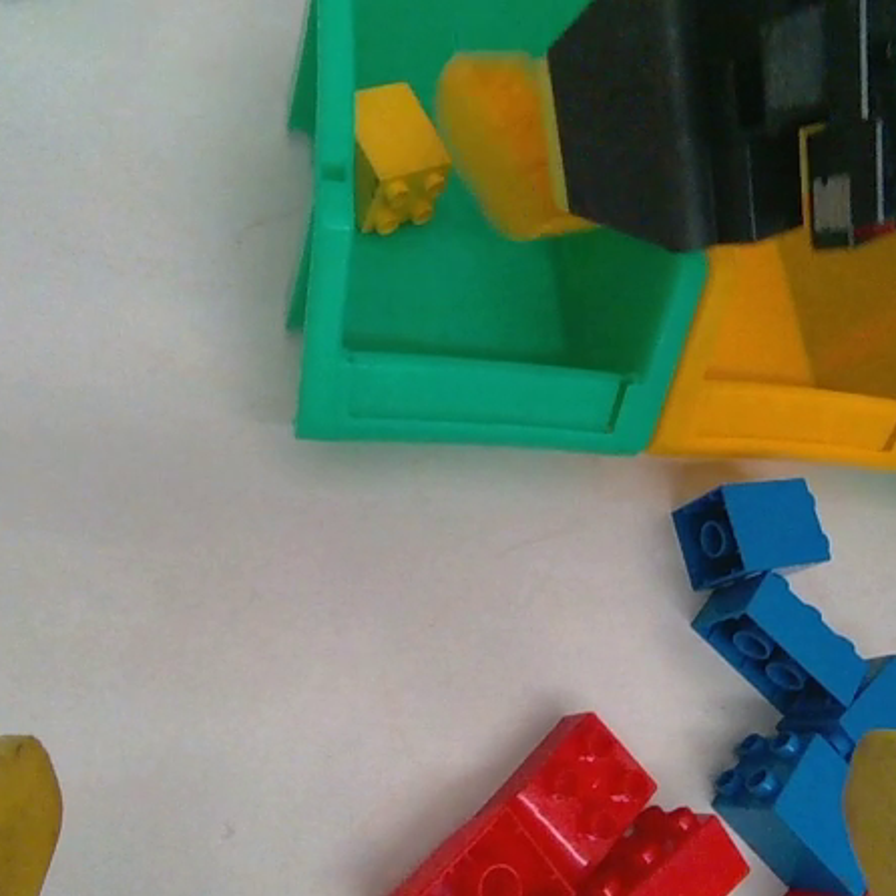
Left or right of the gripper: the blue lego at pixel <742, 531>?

Right.

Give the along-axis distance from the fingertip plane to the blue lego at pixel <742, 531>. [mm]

Approximately 169mm.

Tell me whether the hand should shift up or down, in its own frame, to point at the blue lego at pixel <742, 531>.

Down.

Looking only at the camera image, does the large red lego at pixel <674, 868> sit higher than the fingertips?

No.

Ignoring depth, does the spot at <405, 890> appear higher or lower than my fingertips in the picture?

Lower.

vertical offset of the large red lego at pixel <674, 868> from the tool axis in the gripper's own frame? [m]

0.124m down.

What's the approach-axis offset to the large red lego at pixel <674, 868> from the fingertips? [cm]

Approximately 8.5cm.

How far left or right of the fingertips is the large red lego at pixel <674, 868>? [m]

0.065m right.

